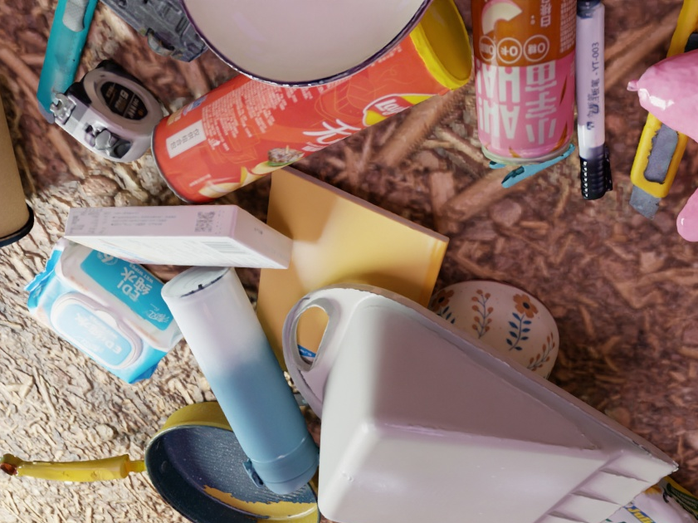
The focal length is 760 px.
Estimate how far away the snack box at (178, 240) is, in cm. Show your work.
Edge pixels: (64, 236), (291, 240)
Physical size parallel to the image plane ≈ 17.5 cm
Apparent size = √((291 - 64)² + (240 - 236)²) = 227 px
Distance from the camera = focal length · physical size / apparent size = 760 · 17.5 / 227 = 58.6 cm
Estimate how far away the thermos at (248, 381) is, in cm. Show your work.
Edge pixels: (191, 268), (303, 486)
Physical size parallel to the image plane ≈ 21.4 cm
Apparent size = √((303 - 191)² + (486 - 268)²) = 245 px
Distance from the camera = focal length · physical size / apparent size = 760 · 21.4 / 245 = 66.4 cm
